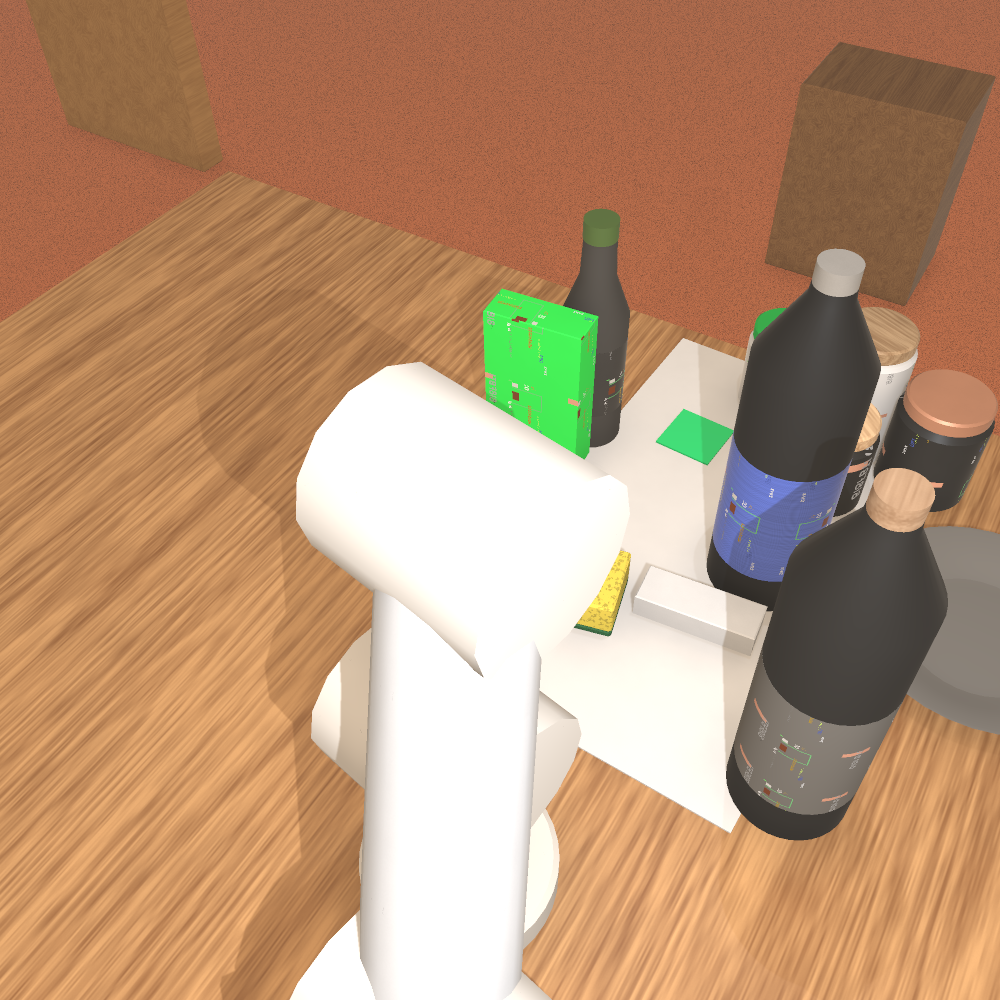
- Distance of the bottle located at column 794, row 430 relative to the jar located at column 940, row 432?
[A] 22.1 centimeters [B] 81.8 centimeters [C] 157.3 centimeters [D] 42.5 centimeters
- [A] 22.1 centimeters
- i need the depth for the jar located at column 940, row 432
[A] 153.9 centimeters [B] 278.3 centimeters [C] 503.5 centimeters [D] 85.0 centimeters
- [D] 85.0 centimeters
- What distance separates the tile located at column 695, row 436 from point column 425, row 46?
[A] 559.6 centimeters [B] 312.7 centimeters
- [B] 312.7 centimeters
